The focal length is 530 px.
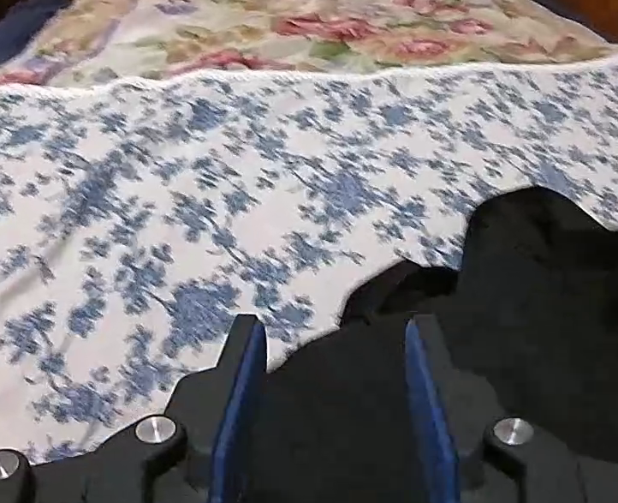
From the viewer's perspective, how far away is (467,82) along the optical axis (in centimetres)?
66.6

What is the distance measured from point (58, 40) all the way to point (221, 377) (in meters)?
0.875

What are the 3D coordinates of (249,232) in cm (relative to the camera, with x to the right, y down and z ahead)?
(-4.4, -1.4, 38.8)

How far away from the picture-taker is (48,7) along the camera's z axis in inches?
37.22

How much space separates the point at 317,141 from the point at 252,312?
252mm

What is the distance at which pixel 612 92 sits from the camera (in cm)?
68.1

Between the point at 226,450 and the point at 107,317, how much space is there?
0.820 feet

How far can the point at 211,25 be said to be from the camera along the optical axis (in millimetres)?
871

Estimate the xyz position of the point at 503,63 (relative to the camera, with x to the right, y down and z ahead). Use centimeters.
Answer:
(29.6, -28.3, 73.3)

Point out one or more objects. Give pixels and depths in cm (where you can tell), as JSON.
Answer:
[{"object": "pink-flowered sheet", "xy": [316, 13], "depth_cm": 99.2}, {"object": "large black garment", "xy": [607, 356]}, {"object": "blue-flowered white cover", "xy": [145, 210], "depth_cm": 39.4}]

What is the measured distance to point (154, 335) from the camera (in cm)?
29.8

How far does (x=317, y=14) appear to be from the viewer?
992 millimetres

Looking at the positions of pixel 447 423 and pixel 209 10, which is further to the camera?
pixel 209 10

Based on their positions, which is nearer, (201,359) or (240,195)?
(201,359)

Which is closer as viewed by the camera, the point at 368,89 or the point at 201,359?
the point at 201,359

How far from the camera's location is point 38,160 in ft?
1.458

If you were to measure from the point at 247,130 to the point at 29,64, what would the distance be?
1.399ft

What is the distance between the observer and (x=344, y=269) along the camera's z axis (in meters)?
0.363
